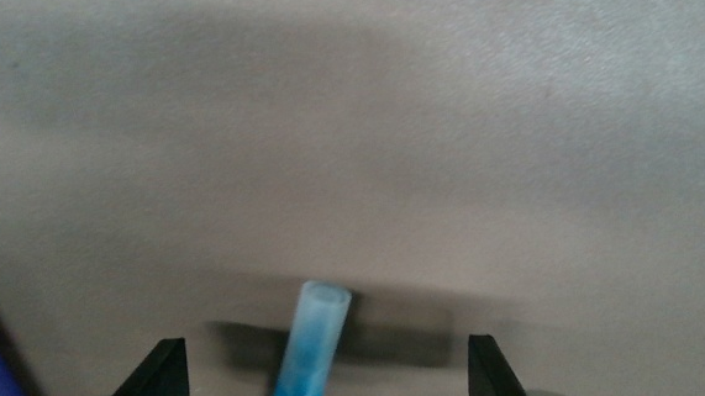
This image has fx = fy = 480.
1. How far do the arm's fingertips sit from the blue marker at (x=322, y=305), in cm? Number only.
2.1
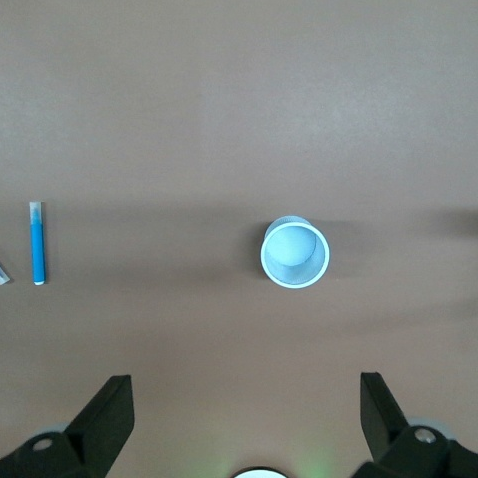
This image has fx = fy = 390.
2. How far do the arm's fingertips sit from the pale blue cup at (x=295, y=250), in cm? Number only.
43.7
